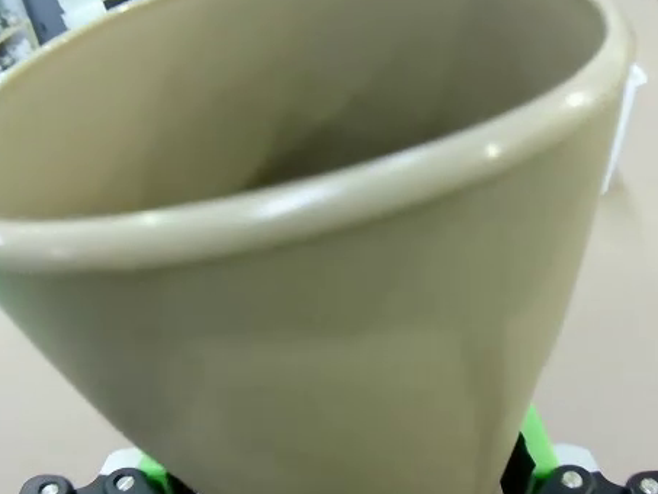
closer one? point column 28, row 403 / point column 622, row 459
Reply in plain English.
It's point column 622, row 459.
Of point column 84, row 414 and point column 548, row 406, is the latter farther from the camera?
No.
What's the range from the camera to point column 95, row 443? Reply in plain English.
I'd say 19.7cm.
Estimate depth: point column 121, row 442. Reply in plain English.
Around 19.7cm.
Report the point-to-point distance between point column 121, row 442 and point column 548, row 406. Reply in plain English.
Somewhere around 16.9cm.
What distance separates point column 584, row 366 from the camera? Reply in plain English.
That's 18.7cm.
